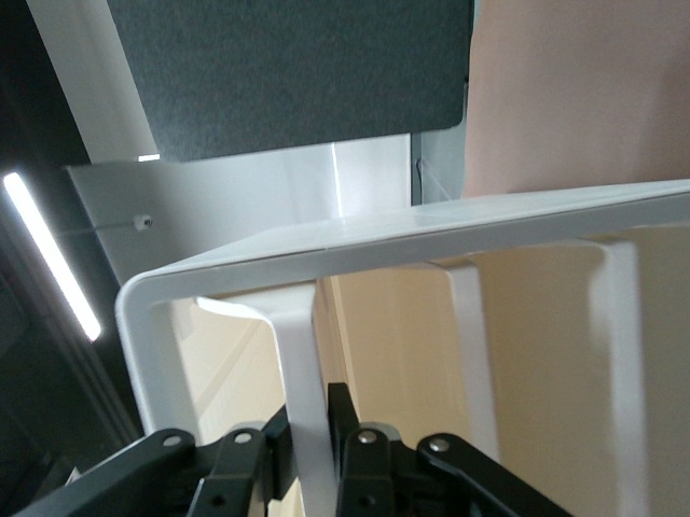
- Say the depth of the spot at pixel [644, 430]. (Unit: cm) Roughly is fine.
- 19 centimeters.
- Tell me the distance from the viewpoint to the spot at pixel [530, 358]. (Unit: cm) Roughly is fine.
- 22 centimeters.
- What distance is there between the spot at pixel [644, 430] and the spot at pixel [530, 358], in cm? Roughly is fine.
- 6 centimeters.
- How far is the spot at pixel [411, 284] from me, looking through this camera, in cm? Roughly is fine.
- 30 centimeters.
